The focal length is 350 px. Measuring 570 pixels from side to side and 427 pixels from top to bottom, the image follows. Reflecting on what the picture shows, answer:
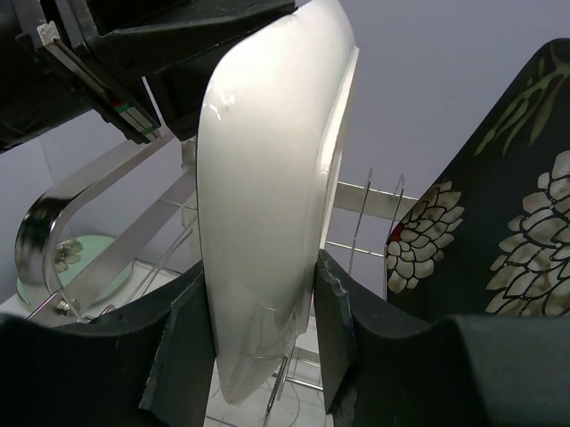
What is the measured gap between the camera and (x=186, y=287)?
0.097m

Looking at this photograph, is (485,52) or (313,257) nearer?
(313,257)

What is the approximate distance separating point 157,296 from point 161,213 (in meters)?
0.209

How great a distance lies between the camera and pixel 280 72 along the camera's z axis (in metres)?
0.094

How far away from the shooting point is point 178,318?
80 millimetres

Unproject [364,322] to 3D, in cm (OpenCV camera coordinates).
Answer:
(1.7, 2.2, 7.2)

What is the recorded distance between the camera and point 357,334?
65 millimetres

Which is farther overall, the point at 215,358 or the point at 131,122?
the point at 131,122

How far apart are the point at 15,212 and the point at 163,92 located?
0.623 meters

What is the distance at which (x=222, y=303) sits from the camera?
10.7 cm

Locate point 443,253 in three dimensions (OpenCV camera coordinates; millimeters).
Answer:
(120, 26, 262)

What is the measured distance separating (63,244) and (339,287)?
0.779 meters

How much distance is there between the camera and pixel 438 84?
403mm

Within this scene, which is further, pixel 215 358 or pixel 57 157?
pixel 57 157

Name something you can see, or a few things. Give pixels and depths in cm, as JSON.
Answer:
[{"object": "plate", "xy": [267, 178], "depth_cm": 9.1}]

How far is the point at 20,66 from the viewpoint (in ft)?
0.472

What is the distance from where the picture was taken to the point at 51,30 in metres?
0.121

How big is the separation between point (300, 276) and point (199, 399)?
0.047 meters
